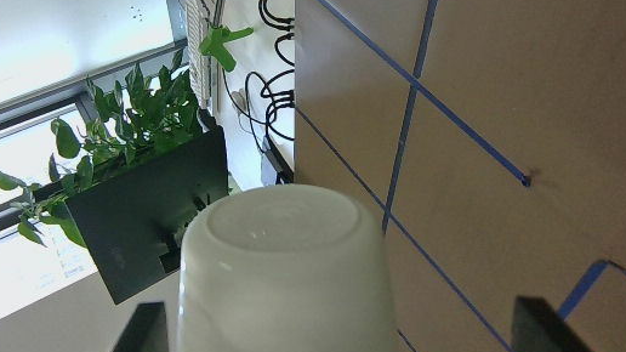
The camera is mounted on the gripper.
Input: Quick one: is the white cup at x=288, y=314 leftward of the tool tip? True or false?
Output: True.
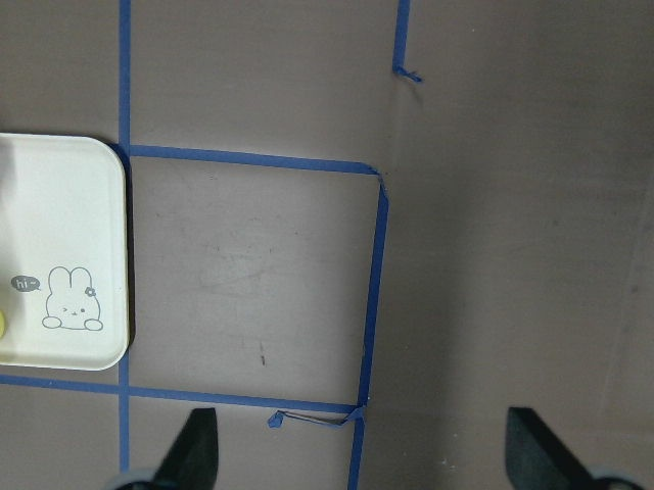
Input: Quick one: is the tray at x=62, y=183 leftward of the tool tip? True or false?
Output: True.
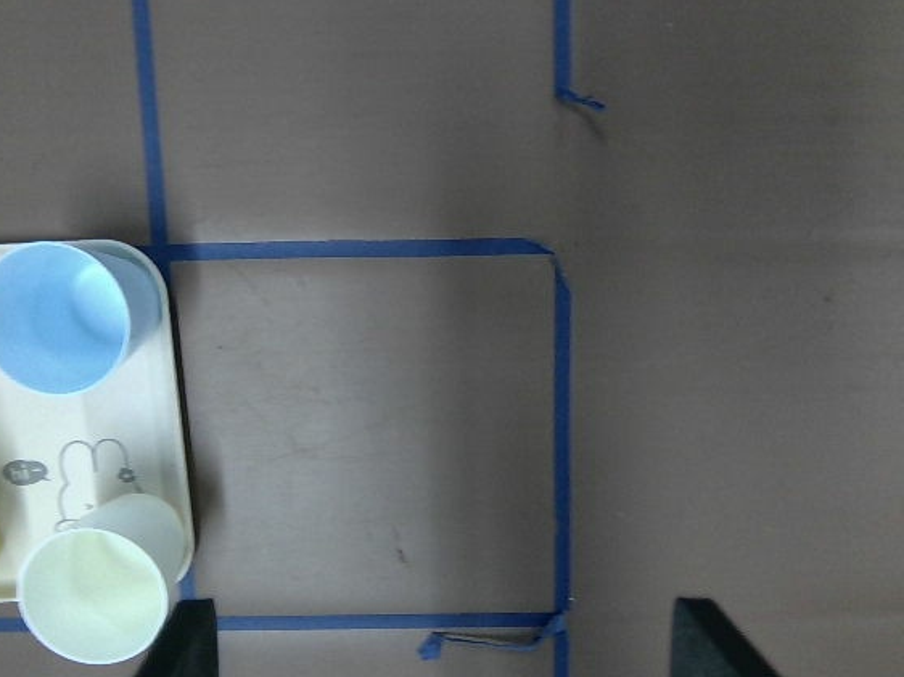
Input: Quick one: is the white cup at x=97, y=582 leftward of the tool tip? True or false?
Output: True.
